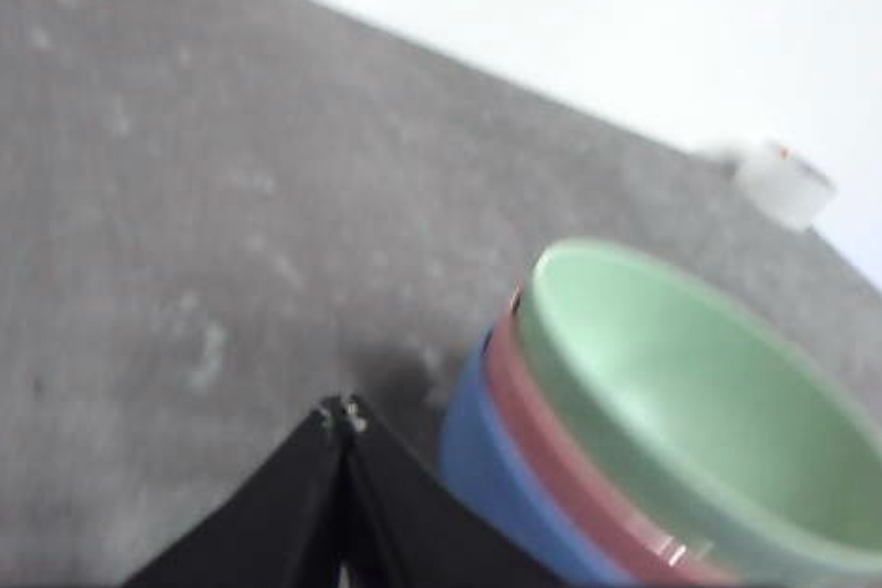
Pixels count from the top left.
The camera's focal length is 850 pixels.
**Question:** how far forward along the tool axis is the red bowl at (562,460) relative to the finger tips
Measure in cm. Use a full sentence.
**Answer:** Projected onto the approach axis, the distance from the fingertips to the red bowl at (562,460) comes to 9.9 cm.

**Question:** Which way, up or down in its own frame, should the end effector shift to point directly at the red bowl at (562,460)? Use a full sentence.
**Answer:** For pointing at the red bowl at (562,460), the required vertical shift in the end effector's frame is down.

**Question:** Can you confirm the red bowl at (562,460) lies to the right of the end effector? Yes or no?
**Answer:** yes

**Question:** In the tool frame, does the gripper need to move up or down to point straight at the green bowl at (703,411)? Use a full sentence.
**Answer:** In the end effector's frame, the vertical direction toward the green bowl at (703,411) is down.

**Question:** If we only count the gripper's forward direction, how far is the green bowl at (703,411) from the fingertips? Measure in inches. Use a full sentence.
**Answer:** To be level with the green bowl at (703,411), the gripper must still advance 8.0 in.

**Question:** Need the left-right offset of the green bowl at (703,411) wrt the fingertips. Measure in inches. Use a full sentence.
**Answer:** The side offset from the fingertips to the green bowl at (703,411) works out to 6.1 in right.

